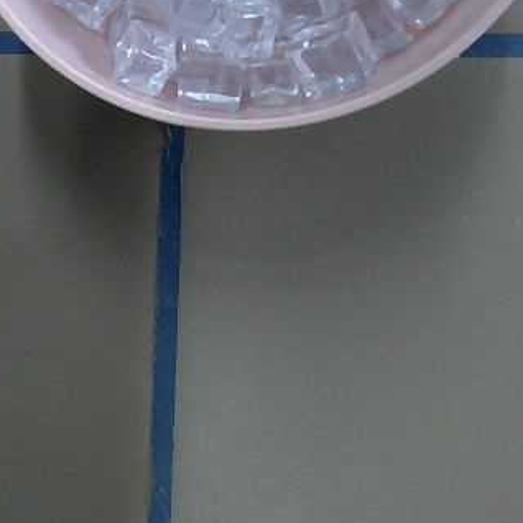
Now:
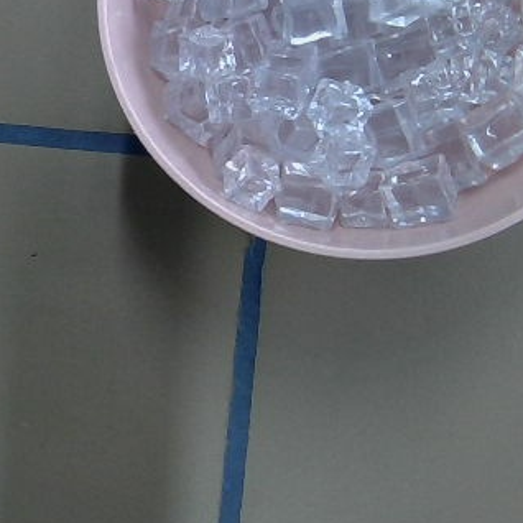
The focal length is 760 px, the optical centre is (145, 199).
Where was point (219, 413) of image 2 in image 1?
[144, 328]
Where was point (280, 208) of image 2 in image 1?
[184, 92]
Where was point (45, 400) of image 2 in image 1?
out of view
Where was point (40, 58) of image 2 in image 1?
out of view
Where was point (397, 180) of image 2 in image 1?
[308, 44]
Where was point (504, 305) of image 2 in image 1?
[447, 186]
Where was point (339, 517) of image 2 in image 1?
[279, 429]
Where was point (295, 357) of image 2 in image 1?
[222, 261]
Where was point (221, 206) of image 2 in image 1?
[98, 84]
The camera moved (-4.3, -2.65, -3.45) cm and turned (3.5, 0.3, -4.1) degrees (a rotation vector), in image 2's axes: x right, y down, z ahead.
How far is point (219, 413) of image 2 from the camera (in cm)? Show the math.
Same point in image 1: (144, 328)
Lens distortion: small
Without the rotation = (144, 328) rotated by (-3.5, -0.3, 4.1) degrees = (129, 376)
Parallax in x = 129 - 219 = -90 px
Pixels from centre = 129 - 145 = -16 px
Depth = (focal length * move right - pixels from centre * move ahead) / parallax = (760 * (-4.3) - (-16) * (-3.45)) / (-90) = (-3268 - 55.2) / (-90) = -3323.2 / (-90) = 36.9 cm
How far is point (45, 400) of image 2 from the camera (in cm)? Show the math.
Same point in image 1: out of view, so can't triangulate
Depth ≈ 38.0 cm
